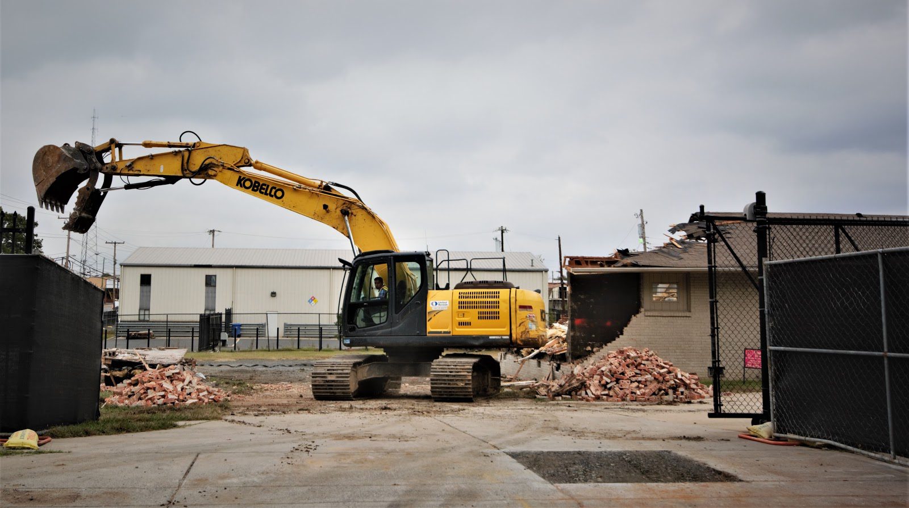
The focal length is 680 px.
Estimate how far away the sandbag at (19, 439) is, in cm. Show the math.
Opposite edges: (3, 445), (38, 446)
Actual span: about 35.2 cm
Apparent span = sqrt((38 - 3)^2 + (446 - 445)^2) = 35 px
Distance = focal length * actual span / apparent span = 680 * 35.2 / 35 = 683.9 cm
